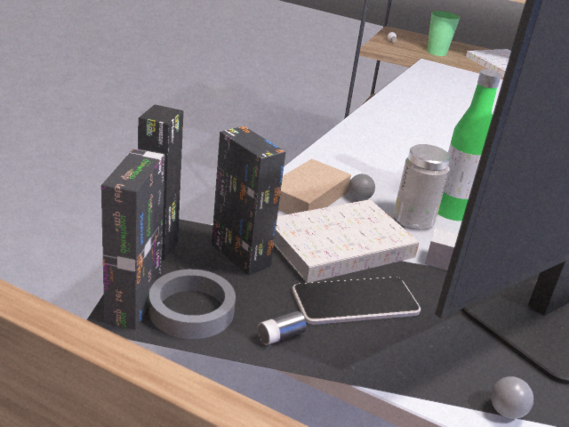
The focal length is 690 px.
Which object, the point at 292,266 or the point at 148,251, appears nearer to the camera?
the point at 148,251

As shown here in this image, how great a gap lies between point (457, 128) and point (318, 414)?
3.661 feet

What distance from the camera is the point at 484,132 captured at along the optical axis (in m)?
1.011

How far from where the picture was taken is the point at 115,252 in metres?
0.734

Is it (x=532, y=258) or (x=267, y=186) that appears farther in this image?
(x=267, y=186)

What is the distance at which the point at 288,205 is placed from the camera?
103.4 cm

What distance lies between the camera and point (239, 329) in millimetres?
805

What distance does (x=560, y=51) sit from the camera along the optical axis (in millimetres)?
584

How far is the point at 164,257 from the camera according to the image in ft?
2.963

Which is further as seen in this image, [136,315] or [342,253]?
[342,253]

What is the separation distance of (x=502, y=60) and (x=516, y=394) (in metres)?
1.340

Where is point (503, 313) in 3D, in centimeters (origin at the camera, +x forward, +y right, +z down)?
(87.4, 27.6, 12.6)

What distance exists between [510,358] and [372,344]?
16.5cm

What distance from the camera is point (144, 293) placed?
2.598ft

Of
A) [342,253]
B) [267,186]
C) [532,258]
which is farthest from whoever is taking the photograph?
[342,253]

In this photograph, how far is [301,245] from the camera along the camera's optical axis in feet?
3.030

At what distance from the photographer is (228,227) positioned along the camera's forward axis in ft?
2.961

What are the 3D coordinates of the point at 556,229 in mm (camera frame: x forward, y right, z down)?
(750, 294, 17)

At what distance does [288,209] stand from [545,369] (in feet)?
1.387

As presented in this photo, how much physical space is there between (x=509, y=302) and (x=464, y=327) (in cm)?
8.3

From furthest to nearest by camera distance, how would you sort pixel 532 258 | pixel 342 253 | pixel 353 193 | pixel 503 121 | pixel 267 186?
pixel 353 193
pixel 342 253
pixel 267 186
pixel 532 258
pixel 503 121

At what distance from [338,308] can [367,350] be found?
71 mm

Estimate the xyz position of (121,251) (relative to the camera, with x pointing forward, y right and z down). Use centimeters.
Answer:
(73.2, -17.2, 4.0)
